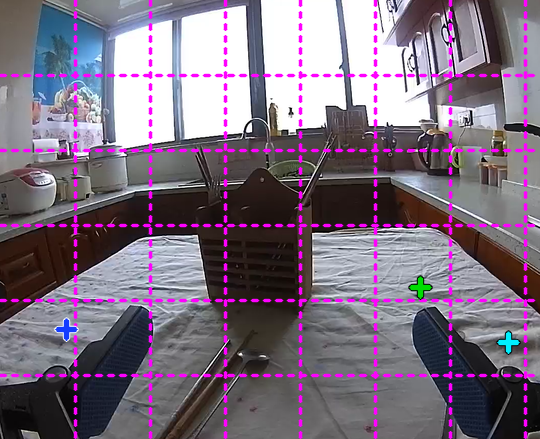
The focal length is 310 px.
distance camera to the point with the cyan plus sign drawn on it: 25.0cm
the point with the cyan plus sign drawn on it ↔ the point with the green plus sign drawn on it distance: 18.3cm
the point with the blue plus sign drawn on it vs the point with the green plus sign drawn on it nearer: The point with the blue plus sign drawn on it
